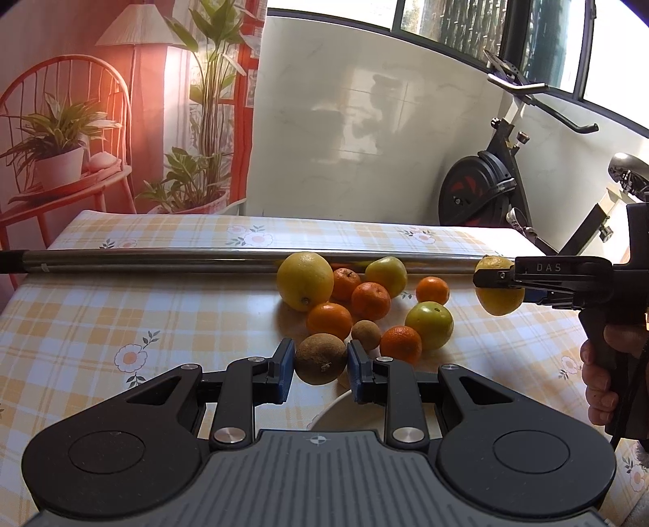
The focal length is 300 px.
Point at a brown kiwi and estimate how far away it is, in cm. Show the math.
Pixel: (320, 358)
Edges: (321, 333), (321, 384)
Span in pixels = 384 - 333 = 51 px
Real span ≈ 2.5 cm
Depth = focal length × real span / span in pixels = 300 × 2.5 / 51 = 14.7 cm
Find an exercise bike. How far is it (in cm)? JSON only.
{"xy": [486, 190], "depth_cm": 111.8}
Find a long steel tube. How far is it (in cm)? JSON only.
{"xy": [162, 259], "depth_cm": 29.9}
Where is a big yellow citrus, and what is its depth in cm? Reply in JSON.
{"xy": [304, 280], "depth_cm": 26.7}
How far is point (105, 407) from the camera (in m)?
0.060
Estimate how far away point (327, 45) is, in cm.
102.8
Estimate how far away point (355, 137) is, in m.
1.317
